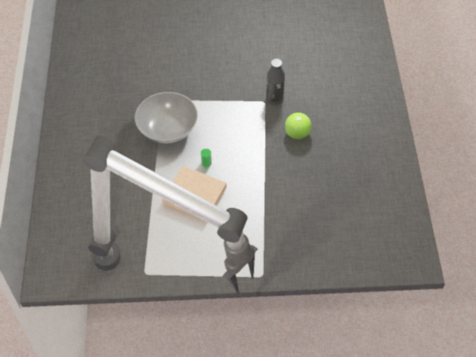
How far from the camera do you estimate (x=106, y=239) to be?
203.0 centimetres

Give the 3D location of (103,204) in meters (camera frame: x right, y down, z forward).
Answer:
(-0.315, 0.060, 1.876)

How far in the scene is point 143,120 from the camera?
239.2 cm

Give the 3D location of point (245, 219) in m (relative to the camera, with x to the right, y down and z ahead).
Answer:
(0.017, 0.089, 1.776)

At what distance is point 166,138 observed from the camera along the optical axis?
2.380 metres

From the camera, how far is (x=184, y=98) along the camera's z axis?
240.8cm

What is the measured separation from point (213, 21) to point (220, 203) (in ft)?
2.376

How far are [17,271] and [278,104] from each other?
0.918 metres

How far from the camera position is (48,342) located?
240.6 centimetres

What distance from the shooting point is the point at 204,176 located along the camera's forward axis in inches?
89.64

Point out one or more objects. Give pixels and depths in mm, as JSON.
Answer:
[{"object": "bottle", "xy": [275, 83], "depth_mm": 2379}]

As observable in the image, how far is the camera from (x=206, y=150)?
7.539 feet

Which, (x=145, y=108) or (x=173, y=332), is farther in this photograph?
(x=173, y=332)

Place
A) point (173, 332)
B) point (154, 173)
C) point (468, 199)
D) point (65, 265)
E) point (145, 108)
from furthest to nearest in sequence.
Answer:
point (468, 199) > point (173, 332) > point (145, 108) > point (65, 265) > point (154, 173)

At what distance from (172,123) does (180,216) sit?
1.073 ft

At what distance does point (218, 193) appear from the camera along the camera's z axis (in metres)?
2.243

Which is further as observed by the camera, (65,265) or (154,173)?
(65,265)

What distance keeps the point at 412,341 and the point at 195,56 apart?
1.343m
